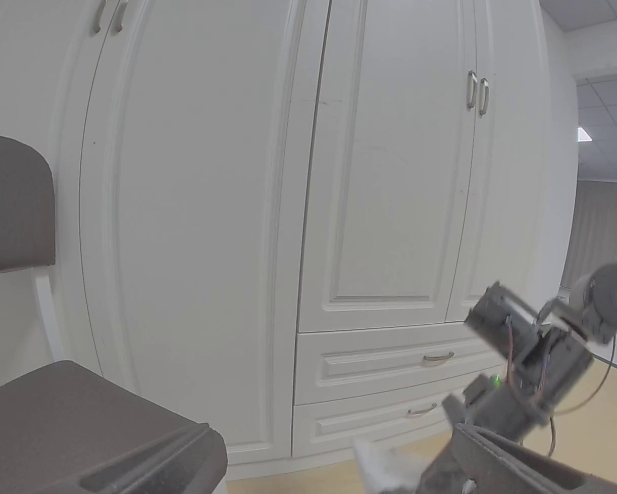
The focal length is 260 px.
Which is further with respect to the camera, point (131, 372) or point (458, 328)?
point (458, 328)

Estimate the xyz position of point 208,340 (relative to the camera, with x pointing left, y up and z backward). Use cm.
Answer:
(19.1, -16.9, -45.6)

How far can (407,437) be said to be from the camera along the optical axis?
2.116ft

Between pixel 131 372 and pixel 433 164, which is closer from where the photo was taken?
pixel 131 372

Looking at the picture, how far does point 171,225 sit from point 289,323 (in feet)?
0.916

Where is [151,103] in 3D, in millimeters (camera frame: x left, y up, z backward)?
(261, 249, -389)

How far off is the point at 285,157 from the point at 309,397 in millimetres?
499

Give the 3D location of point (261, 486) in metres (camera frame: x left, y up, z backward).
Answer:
(0.139, -0.609, -0.497)

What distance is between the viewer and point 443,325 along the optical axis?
605mm

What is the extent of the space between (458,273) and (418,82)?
46.1cm

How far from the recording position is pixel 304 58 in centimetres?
44.5

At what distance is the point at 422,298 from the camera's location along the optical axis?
1.892ft

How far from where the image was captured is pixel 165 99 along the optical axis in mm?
395

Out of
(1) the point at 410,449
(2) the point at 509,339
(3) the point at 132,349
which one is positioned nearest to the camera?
(2) the point at 509,339

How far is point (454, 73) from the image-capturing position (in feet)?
1.736

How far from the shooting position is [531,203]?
2.141 feet

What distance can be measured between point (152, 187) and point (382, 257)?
44.9cm

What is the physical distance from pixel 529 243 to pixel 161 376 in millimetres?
1057

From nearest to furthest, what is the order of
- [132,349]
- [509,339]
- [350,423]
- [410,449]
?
[509,339] → [132,349] → [350,423] → [410,449]

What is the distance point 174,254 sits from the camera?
1.400ft

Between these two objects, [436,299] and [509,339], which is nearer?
[509,339]

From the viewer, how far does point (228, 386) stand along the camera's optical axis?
47.4cm

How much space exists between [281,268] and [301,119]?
271 millimetres
